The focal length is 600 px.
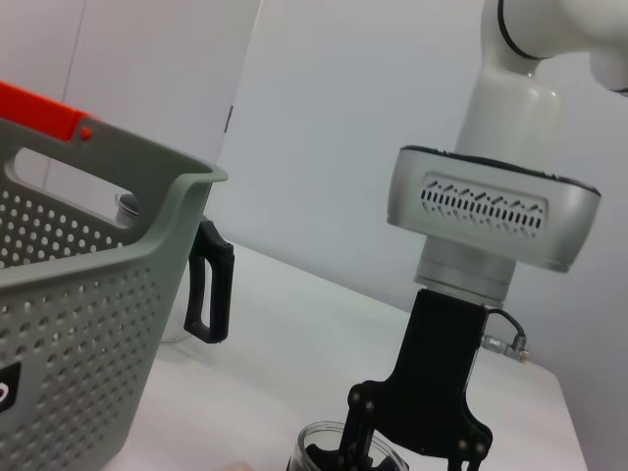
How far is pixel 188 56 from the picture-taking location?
76.6cm

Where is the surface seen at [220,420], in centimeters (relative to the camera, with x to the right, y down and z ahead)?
(-6.7, 14.0, 46.3)

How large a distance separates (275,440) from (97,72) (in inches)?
15.90

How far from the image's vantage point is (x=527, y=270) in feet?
2.831

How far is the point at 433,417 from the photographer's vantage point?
0.347 m

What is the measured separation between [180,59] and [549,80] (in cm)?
49.7

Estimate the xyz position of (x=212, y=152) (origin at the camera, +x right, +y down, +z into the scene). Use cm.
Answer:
(-14.8, -13.5, 93.2)

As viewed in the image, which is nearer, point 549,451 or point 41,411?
point 41,411

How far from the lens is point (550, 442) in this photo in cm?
62.0

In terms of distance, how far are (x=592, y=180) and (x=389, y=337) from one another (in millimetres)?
357

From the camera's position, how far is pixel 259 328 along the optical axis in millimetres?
659

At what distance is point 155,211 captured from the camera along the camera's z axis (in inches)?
15.23

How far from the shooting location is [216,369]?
0.538m

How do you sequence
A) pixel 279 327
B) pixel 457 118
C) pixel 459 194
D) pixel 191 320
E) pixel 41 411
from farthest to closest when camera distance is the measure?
pixel 457 118
pixel 279 327
pixel 191 320
pixel 459 194
pixel 41 411

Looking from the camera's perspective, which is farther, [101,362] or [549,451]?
[549,451]

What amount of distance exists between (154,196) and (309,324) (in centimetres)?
37.4

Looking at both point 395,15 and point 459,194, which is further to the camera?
point 395,15

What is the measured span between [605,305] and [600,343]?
0.056 meters

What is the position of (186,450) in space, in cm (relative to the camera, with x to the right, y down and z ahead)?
(-8.3, 14.6, 41.3)

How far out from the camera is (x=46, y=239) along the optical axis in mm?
425

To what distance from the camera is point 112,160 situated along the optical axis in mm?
399

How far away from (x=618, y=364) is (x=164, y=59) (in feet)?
2.400

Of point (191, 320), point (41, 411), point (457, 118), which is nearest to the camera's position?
point (41, 411)
